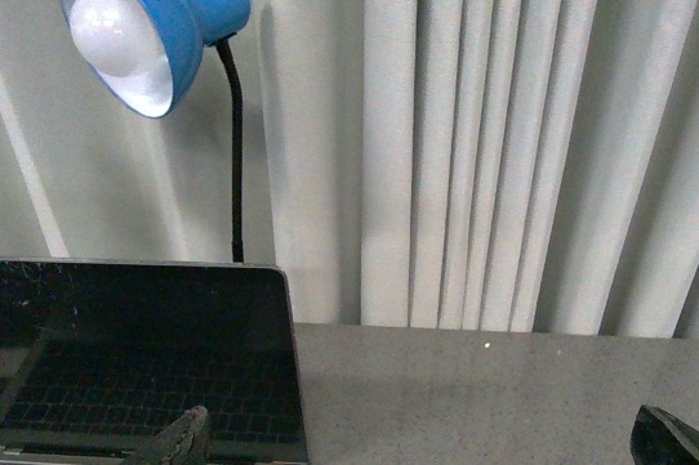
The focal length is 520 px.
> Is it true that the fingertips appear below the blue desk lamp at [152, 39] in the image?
Yes.
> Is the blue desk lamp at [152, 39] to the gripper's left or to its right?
Left, that's it.
